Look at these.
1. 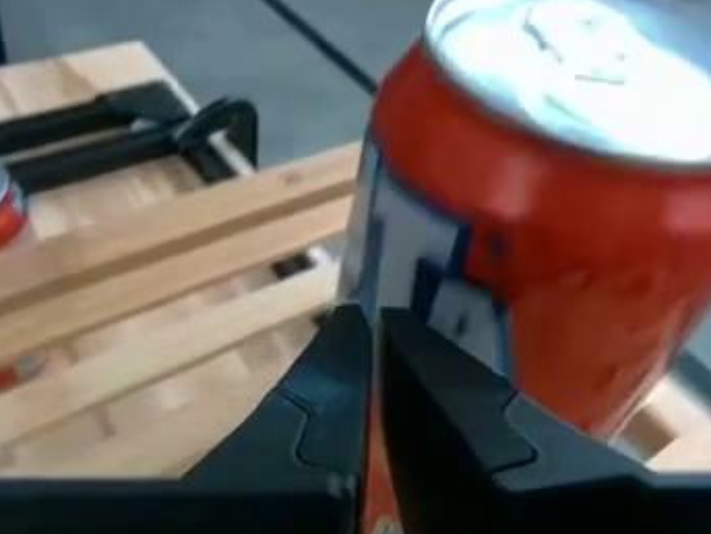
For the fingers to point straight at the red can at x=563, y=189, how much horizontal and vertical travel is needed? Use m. Right: 0.026 metres, up: 0.025 metres.
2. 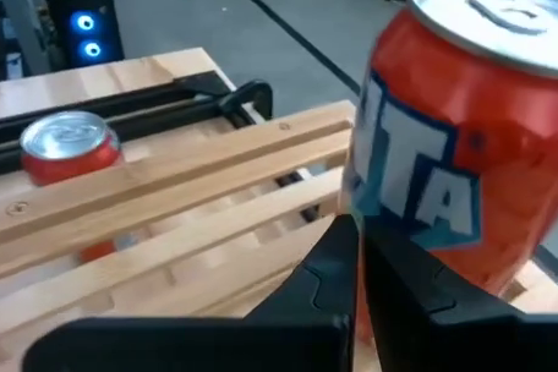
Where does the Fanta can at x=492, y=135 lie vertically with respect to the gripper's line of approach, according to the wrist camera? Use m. Up: 0.031 metres.
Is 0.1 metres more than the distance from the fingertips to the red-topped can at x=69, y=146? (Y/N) N.
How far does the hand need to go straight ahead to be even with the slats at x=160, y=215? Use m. 0.074 metres.
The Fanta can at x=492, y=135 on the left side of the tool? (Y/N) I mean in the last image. N.
